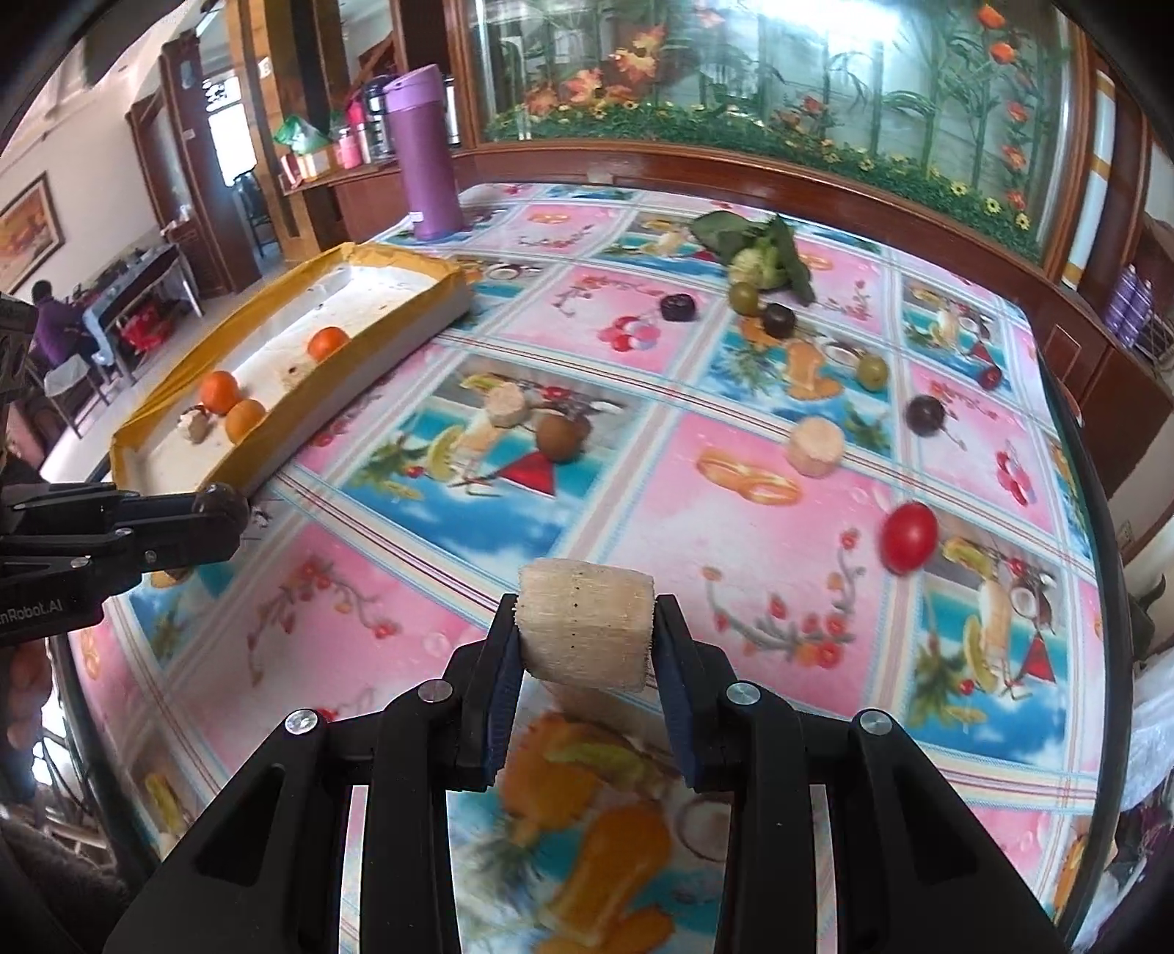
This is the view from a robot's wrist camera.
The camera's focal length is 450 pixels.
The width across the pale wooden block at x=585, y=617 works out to 0.032 m.
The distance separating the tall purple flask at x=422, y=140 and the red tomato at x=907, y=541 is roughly 0.560 m.
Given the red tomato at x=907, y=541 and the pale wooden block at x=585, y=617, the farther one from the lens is the red tomato.
